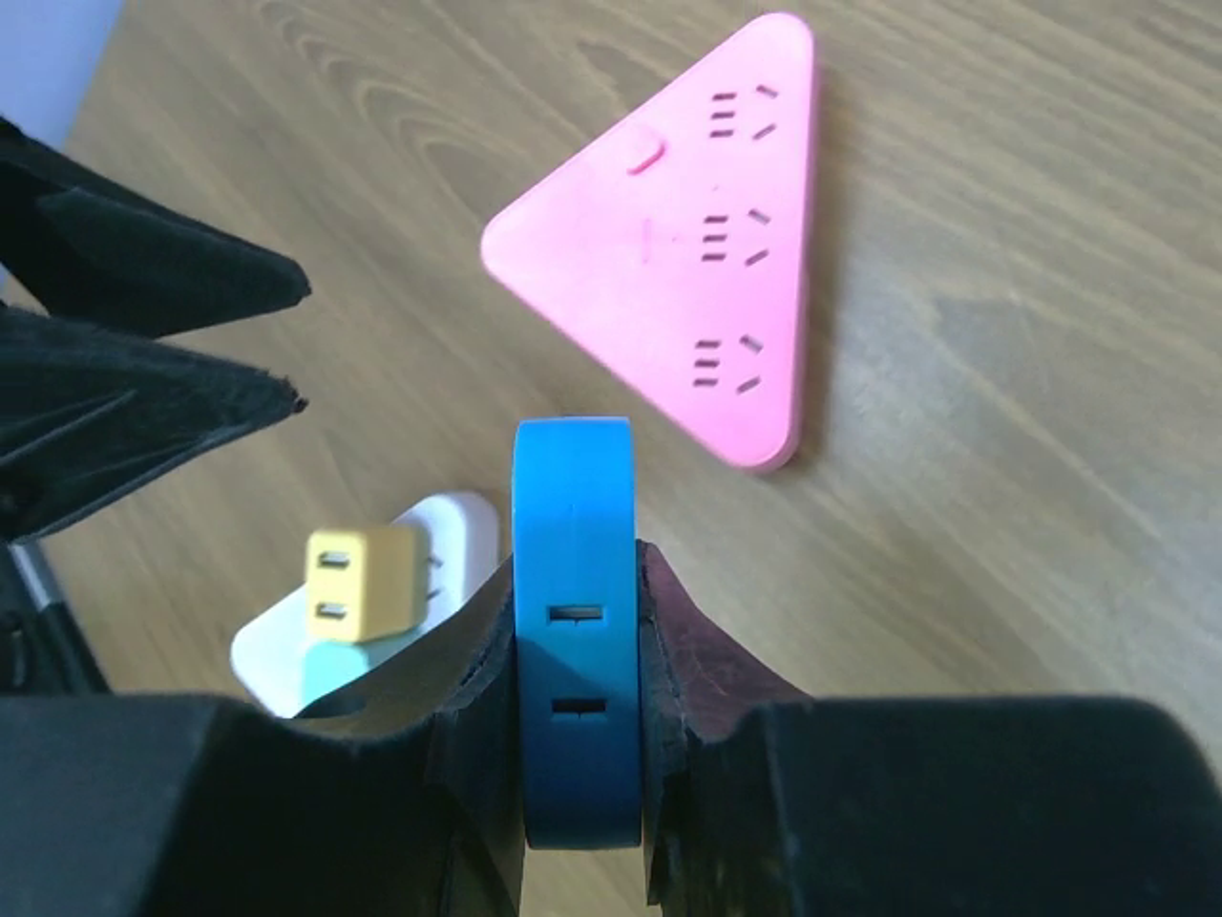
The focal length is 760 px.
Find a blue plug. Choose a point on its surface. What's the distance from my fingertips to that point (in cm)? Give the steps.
Where the fingertips would meet: at (588, 562), depth ≈ 14.9 cm
Blue plug: at (573, 633), depth ≈ 9.9 cm
Ahead = object depth - fingertip depth = 9.9 - 14.9 = -5.0 cm
Right of the fingertips ≈ 0.0 cm
Down from the fingertips ≈ 0.3 cm
Distance = √(ahead² + right² + down²) = √((-5.0)² + 0.0² + 0.3²) = 5.0 cm
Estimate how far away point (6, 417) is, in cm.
17.6
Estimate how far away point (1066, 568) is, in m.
0.226
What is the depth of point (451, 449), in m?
0.344
